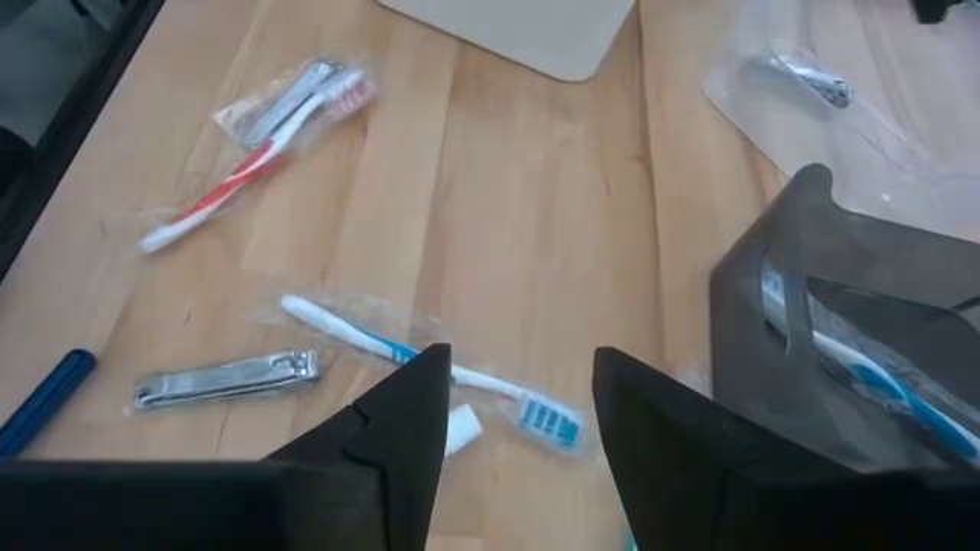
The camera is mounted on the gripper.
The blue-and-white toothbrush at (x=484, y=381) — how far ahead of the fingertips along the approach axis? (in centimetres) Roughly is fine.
11 cm.
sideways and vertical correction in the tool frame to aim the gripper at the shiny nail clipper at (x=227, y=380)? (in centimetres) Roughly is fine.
13 cm to the left, 7 cm down.
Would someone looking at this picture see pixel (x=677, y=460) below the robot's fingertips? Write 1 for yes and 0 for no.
1.
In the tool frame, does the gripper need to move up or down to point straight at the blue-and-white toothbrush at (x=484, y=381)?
Down.
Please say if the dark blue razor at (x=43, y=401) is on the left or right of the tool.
Left.
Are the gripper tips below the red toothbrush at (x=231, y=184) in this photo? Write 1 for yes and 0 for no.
1.
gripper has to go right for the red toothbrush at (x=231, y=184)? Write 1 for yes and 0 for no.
0
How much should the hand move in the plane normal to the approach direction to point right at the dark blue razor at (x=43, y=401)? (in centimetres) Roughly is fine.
20 cm to the left, 7 cm down.
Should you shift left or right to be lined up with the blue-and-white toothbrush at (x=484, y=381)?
Left.
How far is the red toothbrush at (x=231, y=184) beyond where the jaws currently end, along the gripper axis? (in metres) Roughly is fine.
0.17 m.
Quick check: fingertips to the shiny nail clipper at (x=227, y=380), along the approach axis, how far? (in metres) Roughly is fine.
0.10 m.
